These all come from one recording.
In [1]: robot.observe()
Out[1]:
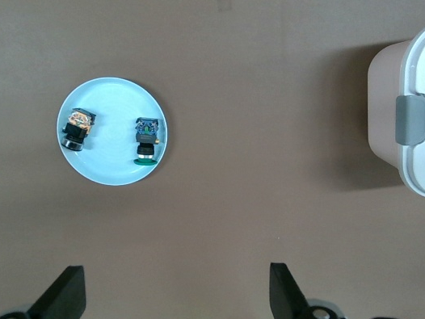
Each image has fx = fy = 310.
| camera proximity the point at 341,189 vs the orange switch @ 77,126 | orange switch @ 77,126 |
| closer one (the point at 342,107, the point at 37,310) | point at 37,310 |
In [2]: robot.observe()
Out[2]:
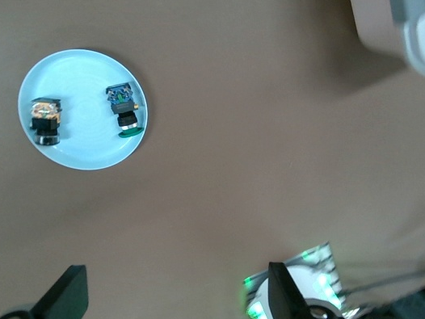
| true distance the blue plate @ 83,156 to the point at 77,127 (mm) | 50 |
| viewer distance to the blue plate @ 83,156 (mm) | 498 |
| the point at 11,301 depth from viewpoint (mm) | 578 |
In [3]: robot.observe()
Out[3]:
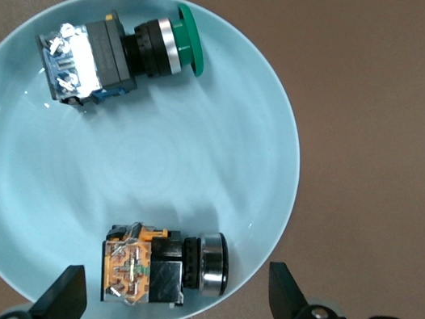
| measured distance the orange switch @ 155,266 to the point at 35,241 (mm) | 75 |
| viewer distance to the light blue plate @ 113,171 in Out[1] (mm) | 551 |
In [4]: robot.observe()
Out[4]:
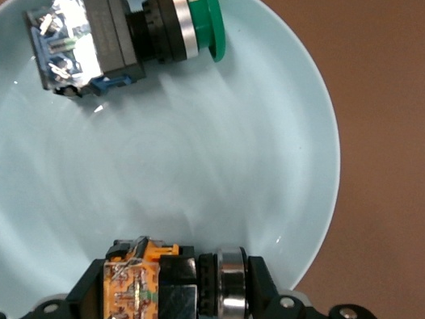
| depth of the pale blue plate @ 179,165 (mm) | 162 |
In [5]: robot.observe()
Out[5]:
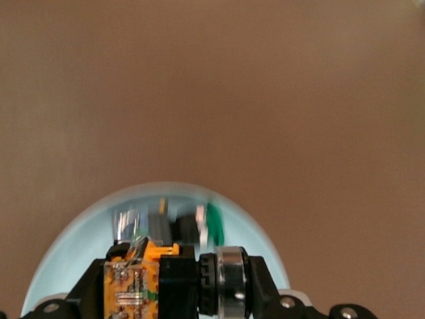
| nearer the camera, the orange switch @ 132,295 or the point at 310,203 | orange switch @ 132,295 |
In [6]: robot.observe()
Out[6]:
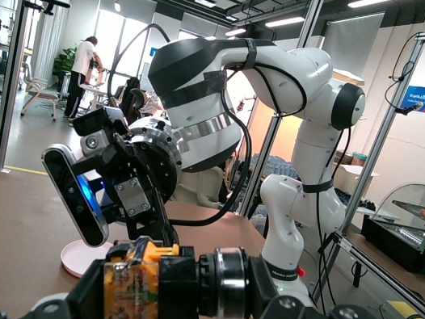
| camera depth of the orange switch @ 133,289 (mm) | 136 |
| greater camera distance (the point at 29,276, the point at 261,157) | point at 261,157 |
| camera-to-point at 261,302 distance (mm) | 121 |
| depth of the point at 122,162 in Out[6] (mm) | 338 |
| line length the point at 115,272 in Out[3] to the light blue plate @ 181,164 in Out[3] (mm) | 70 |
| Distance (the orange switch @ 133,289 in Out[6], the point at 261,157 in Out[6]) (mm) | 1525 |
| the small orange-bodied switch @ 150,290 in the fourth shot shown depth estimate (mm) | 135 |
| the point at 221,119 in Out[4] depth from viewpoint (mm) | 162 |
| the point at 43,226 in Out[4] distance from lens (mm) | 154 |
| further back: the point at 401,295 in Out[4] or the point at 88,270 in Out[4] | point at 401,295 in Out[4] |
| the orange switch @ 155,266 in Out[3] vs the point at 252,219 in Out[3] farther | point at 252,219 in Out[3] |
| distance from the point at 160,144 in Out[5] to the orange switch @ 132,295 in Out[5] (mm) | 165 |
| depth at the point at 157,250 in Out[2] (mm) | 595 |
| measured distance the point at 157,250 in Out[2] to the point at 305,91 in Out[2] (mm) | 392 |
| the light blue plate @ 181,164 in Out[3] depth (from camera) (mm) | 191 |
